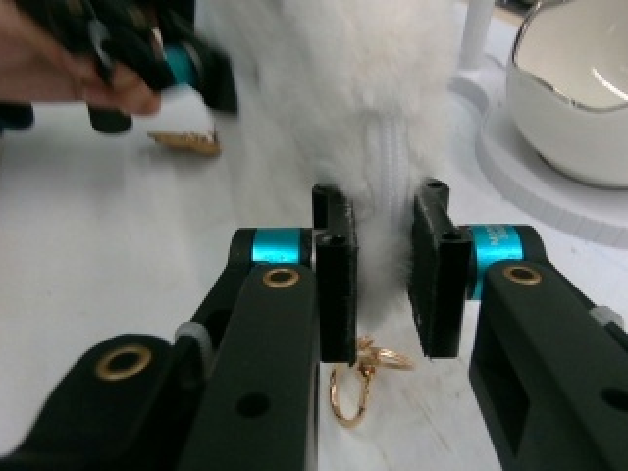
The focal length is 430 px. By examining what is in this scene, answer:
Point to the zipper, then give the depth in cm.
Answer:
(389, 167), 10.3 cm

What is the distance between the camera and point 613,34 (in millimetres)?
249

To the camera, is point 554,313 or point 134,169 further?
point 134,169

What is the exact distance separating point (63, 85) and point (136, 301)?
0.138 meters

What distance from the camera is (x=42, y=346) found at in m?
0.206

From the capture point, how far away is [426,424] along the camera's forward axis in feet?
0.541

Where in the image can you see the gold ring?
(360, 377)

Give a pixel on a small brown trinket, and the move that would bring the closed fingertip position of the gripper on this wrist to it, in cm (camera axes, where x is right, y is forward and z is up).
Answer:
(185, 144), offset (-10.7, 19.7, 7.1)

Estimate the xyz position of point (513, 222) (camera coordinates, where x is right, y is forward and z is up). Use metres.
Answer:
(0.117, 0.242, 0.008)

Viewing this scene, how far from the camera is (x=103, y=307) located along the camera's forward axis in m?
0.220

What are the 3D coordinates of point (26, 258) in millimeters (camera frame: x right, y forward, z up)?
(-160, 249, -13)

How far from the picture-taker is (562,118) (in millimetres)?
207

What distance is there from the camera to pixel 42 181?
0.987 ft

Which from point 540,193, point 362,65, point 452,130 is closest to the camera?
point 362,65

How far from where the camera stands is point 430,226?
93mm

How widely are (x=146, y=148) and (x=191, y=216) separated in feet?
0.303

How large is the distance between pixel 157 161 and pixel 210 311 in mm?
256

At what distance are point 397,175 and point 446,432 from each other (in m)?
0.112

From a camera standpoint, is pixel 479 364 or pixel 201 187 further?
pixel 201 187

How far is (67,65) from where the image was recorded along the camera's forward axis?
230 millimetres
